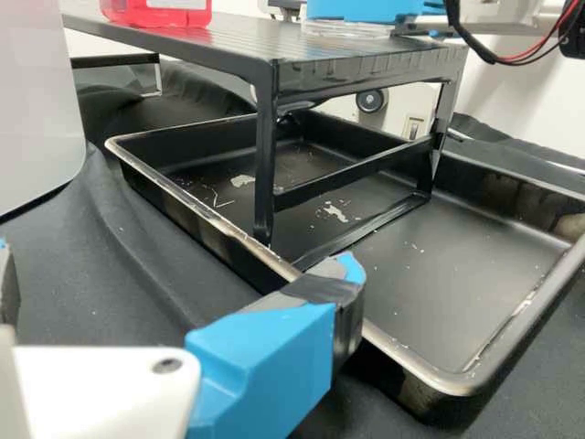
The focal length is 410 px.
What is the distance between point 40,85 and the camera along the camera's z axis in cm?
33.6

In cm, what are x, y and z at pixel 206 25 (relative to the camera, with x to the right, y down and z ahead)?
(-7.0, -16.2, 34.2)

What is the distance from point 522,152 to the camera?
21.81 inches

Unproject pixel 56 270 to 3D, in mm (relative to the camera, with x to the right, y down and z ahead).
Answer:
(-161, 34, 285)

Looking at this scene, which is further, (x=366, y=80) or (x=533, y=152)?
(x=533, y=152)

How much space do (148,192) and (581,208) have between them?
37.0cm

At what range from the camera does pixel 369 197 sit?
0.421m

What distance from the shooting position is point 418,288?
11.60 inches

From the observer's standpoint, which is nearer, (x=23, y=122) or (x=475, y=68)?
(x=23, y=122)

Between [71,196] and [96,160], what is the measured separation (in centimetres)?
3.9

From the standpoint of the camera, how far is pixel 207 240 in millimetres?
308

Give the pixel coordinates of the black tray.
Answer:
(184, 196)

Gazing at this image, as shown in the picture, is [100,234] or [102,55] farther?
[102,55]

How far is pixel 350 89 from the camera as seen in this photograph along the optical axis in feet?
0.869

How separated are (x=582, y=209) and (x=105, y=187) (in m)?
0.397

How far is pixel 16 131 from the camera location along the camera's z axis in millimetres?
327

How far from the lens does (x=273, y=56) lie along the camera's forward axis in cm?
22.5

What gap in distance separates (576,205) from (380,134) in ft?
0.670
